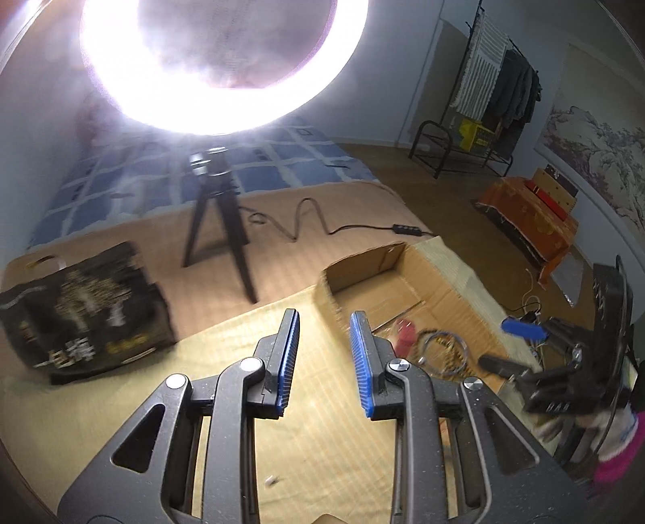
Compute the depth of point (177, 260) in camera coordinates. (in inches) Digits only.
13.4
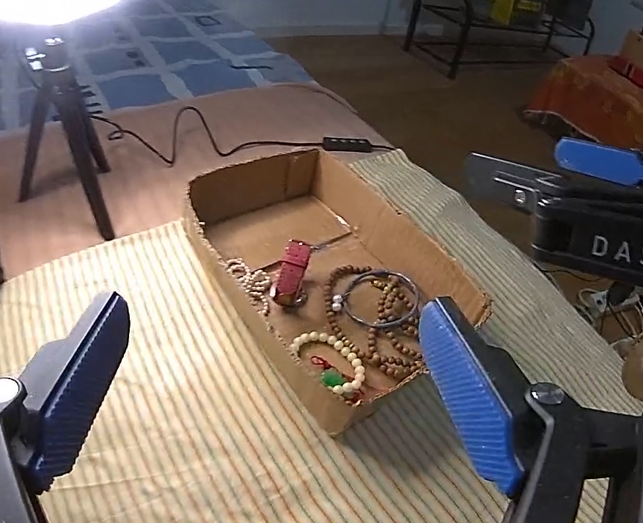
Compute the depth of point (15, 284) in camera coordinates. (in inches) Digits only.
13.5
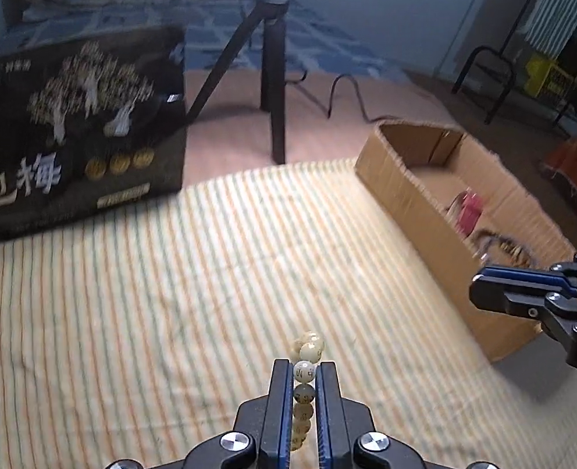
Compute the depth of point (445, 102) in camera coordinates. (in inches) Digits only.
65.2
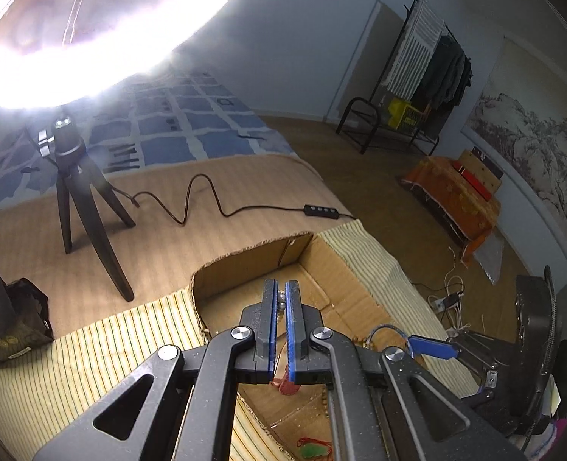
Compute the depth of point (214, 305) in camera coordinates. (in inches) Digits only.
9.4
